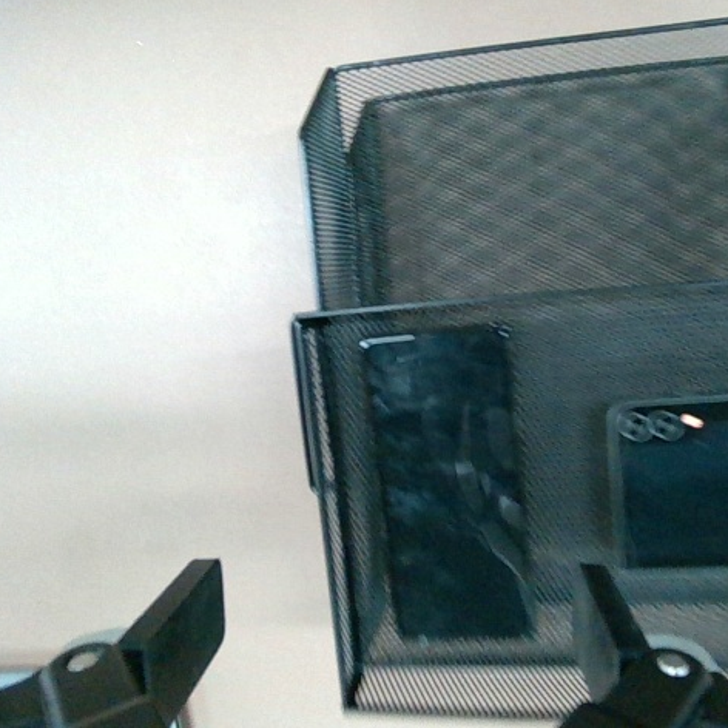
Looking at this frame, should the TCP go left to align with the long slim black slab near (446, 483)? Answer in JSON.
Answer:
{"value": false}
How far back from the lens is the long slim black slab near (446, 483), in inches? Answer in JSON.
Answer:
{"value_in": 11.5}
